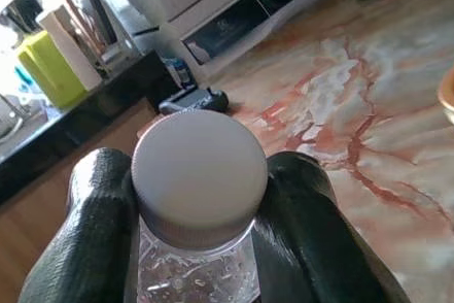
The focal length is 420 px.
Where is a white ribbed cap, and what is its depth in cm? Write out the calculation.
Pixel: (200, 173)
Endpoints: (199, 110), (199, 248)
Size in the image = 248 - 110 = 138 px
Actual size: about 3.0 cm
Distance = focal length * actual size / size in the image = 420 * 3.0 / 138 = 9.1 cm
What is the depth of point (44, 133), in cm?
110.6
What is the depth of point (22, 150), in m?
1.102
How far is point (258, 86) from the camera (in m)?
0.746
